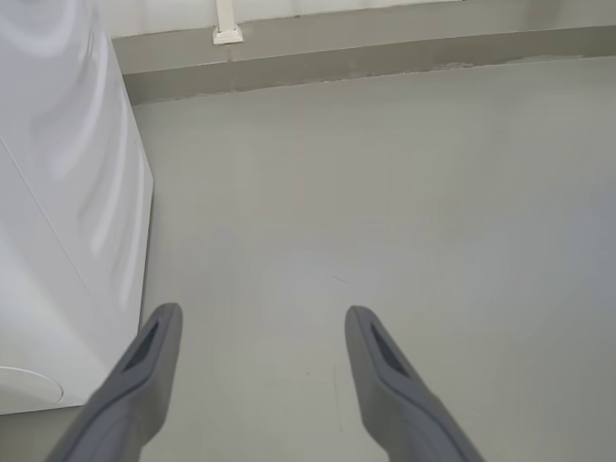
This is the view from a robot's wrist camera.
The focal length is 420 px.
- For this image, determine the depth of the spot at x=612, y=419.
[A] 0.258m
[B] 0.092m
[C] 0.154m
[D] 0.431m
- D
- So how far away from us is the spot at x=328, y=339 in this picture?
[A] 0.905m
[B] 3.019m
[C] 0.495m
[D] 1.653m
- C
- With the spot at x=117, y=73 as zero, what's the depth of the spot at x=573, y=172?
[A] 0.352m
[B] 0.675m
[C] 0.184m
- C
